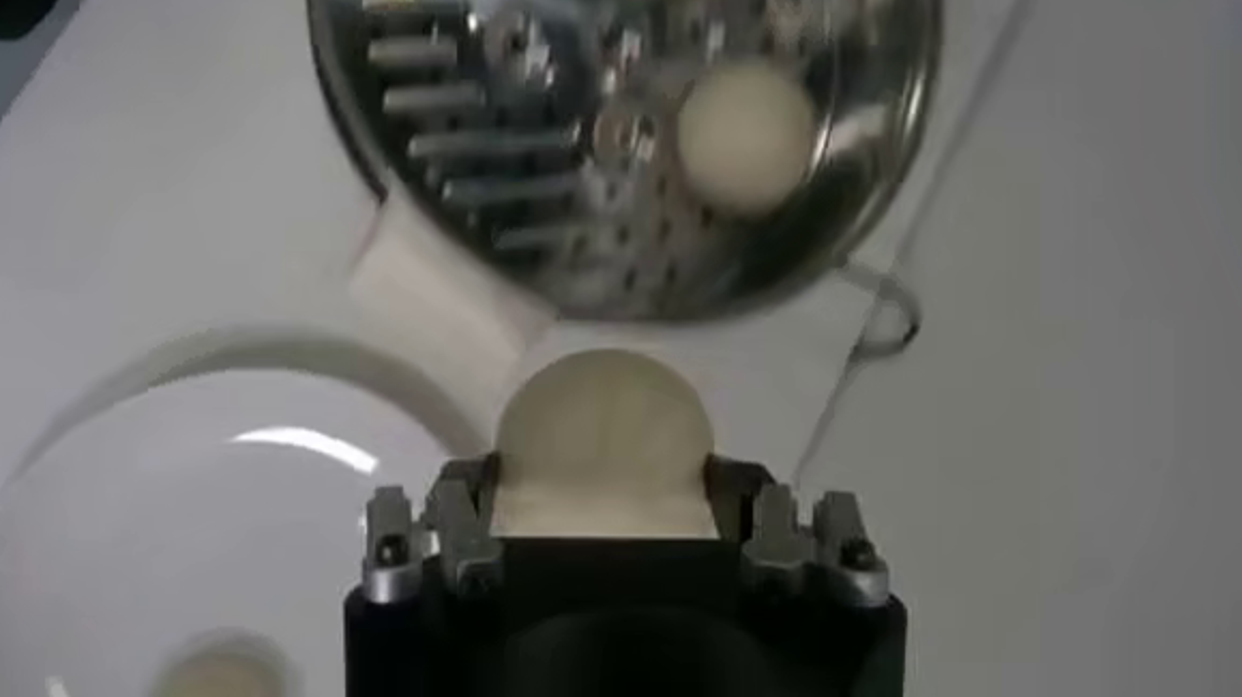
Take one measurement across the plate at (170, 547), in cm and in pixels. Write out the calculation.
True size: about 17.3 cm
Opposite edges: (193, 380), (193, 653)
Size in the image = 653 - 380 = 273 px
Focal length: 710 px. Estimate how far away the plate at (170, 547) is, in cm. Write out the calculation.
Distance from the camera = focal length * true size / size in the image = 710 * 17.3 / 273 = 45.0 cm
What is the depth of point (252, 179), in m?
0.45
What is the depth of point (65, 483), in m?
0.41
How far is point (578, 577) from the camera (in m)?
0.15
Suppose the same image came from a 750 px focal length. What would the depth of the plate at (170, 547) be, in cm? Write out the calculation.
Distance from the camera = focal length * true size / size in the image = 750 * 17.3 / 273 = 47.5 cm
